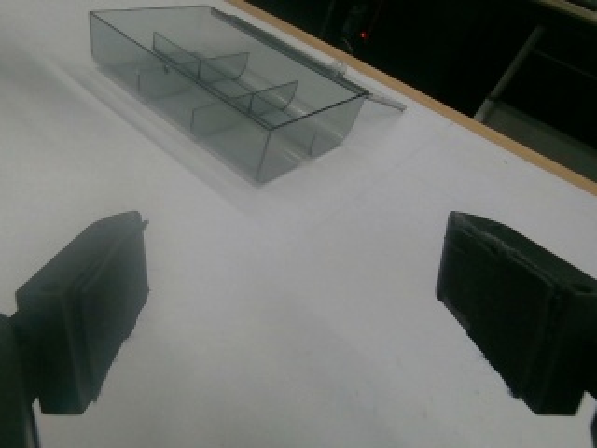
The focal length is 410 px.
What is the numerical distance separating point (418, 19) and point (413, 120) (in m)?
1.519

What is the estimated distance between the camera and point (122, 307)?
7.8 cm

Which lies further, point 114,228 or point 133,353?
point 133,353

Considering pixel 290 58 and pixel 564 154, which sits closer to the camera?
pixel 290 58

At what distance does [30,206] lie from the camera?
193 millimetres

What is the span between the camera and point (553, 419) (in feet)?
0.668

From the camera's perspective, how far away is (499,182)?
0.372m

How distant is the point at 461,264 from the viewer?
0.092 m

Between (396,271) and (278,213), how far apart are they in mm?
78

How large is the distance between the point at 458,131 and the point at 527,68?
1.381 meters

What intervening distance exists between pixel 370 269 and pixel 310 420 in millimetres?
99

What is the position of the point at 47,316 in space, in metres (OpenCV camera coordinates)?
(-0.038, 0.014, 0.058)

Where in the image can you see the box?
(221, 79)

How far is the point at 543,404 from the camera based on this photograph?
0.246ft

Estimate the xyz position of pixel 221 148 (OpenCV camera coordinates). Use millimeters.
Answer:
(-52, -51, 268)

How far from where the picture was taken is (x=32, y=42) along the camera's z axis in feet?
1.016

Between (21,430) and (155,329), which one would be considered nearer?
(21,430)

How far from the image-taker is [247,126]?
0.242 metres
